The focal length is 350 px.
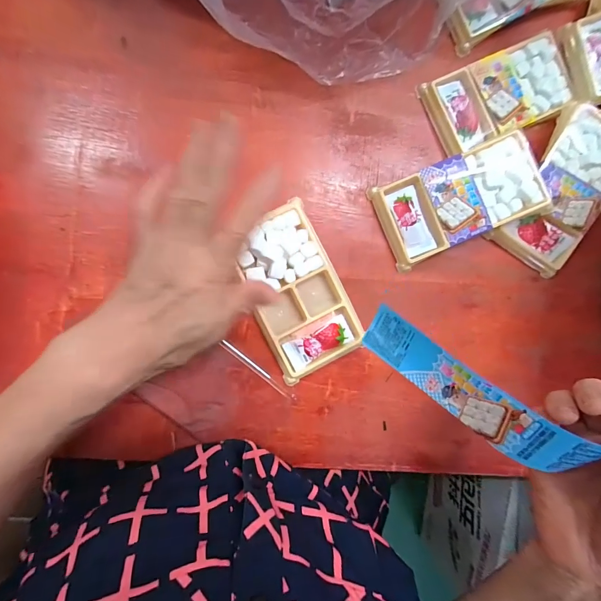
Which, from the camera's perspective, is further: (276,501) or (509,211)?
(509,211)

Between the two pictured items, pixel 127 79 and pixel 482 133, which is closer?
pixel 127 79

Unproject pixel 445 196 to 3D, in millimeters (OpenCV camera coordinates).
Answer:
(121, -87, 289)

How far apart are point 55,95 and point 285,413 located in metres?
0.315

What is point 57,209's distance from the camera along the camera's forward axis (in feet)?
0.897

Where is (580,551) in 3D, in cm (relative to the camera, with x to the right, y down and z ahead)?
(16.1, 14.4, 19.9)

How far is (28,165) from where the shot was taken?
27.2 centimetres

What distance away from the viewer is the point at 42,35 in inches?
10.76

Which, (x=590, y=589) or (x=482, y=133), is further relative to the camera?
(x=482, y=133)

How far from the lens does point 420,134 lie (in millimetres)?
313

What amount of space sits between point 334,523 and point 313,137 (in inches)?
11.75

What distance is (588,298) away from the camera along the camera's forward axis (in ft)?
1.089

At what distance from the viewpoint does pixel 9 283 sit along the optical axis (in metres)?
0.269

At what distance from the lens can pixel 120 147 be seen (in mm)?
276

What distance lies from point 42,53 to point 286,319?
0.285 m

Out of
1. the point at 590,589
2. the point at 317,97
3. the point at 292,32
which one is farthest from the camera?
the point at 317,97

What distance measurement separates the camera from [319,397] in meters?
0.298

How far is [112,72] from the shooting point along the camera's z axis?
279 mm

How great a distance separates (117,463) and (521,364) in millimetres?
377

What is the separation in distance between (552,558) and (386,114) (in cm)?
34.6

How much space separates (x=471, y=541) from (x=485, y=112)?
0.913m

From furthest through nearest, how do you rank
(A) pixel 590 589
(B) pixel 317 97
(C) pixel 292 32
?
(B) pixel 317 97 > (C) pixel 292 32 > (A) pixel 590 589

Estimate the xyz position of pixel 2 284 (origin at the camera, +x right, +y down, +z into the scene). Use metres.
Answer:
(-0.231, -0.013, 0.269)
